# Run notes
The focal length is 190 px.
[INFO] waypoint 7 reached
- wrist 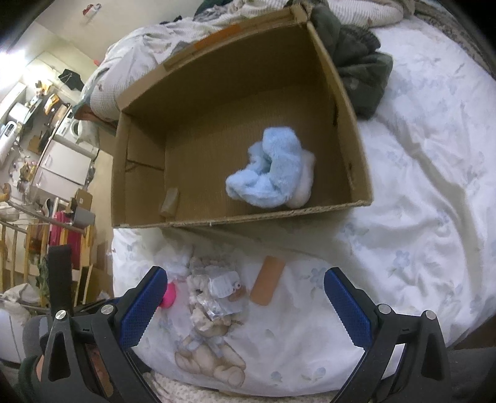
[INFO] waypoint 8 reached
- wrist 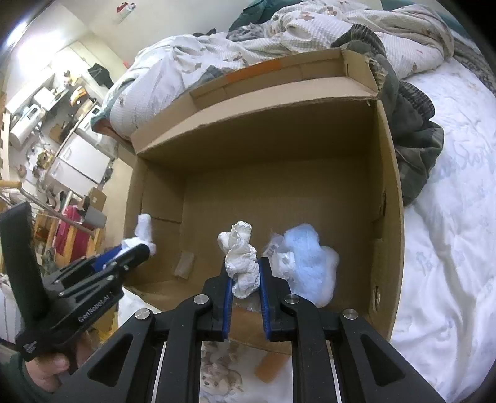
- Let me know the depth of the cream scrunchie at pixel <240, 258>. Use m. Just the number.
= 0.105
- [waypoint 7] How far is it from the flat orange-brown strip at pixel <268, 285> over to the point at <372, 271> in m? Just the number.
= 0.111
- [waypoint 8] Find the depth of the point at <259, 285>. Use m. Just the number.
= 0.096
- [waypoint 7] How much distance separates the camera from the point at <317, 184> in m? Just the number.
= 0.198
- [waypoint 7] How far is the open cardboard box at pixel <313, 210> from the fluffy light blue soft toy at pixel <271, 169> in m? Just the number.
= 0.075
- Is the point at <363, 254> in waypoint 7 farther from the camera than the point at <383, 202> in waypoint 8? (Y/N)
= Y
